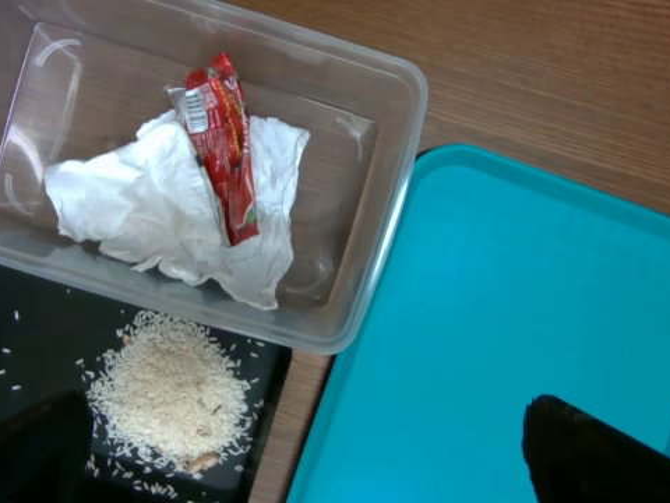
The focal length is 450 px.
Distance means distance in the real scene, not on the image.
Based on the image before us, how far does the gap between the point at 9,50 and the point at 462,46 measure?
356mm

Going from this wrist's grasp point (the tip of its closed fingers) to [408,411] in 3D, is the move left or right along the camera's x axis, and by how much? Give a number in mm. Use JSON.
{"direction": "right", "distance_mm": 66}

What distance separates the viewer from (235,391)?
366 millimetres

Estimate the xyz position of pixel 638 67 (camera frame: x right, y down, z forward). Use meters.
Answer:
(0.251, -0.152, 0.387)

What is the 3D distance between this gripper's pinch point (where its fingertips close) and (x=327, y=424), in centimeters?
29.8

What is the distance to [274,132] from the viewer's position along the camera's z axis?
353 millimetres

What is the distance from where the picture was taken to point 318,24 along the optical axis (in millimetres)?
366

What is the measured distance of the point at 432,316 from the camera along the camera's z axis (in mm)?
378

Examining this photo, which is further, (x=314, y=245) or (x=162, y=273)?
(x=314, y=245)

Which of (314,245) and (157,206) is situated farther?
(314,245)

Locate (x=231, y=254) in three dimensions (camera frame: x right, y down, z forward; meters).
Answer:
(-0.080, 0.003, 0.343)

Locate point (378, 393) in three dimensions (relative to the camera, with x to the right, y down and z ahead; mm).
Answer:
(36, 117, 376)

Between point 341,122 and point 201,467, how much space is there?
0.30 m

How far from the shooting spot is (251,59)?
1.038 ft

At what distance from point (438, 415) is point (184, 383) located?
21.1 centimetres

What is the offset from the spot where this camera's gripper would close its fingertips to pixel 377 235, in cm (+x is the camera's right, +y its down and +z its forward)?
(3.2, -4.4, 18.6)

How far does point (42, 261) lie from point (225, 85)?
0.563ft

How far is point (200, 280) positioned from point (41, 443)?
0.839 ft

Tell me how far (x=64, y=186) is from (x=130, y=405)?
182 millimetres

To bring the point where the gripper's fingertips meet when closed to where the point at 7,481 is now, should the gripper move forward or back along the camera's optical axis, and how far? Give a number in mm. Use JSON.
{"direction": "back", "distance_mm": 28}

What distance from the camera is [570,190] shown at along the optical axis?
1.230 ft

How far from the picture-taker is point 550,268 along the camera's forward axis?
383 mm

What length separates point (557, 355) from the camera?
0.39m

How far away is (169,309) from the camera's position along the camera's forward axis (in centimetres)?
27.3

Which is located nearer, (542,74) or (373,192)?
(373,192)
